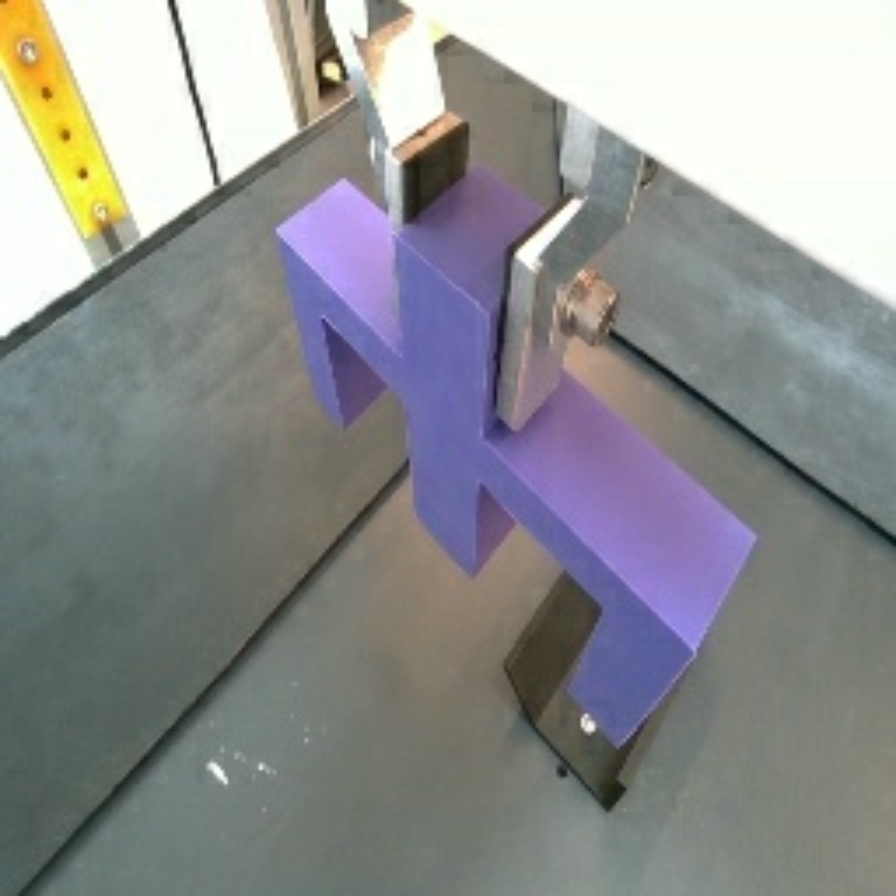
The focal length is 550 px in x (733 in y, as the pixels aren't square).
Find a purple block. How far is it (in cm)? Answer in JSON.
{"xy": [659, 554], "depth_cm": 13.8}
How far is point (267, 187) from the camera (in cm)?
40.9
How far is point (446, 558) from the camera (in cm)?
42.0
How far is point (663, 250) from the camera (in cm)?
49.6
